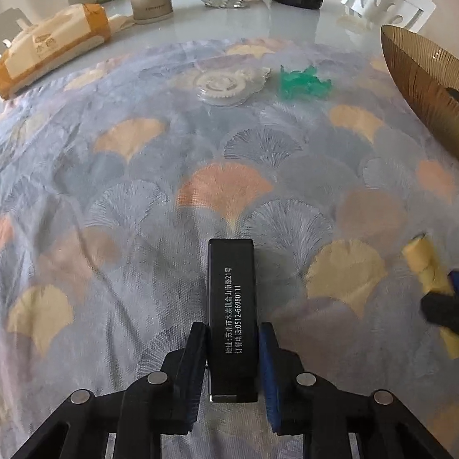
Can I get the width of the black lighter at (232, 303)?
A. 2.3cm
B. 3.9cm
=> A
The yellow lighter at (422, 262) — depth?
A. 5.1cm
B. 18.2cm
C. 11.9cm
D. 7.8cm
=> C
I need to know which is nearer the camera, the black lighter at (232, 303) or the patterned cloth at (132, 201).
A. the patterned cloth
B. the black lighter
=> B
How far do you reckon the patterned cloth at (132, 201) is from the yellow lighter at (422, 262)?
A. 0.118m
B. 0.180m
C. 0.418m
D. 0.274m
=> B
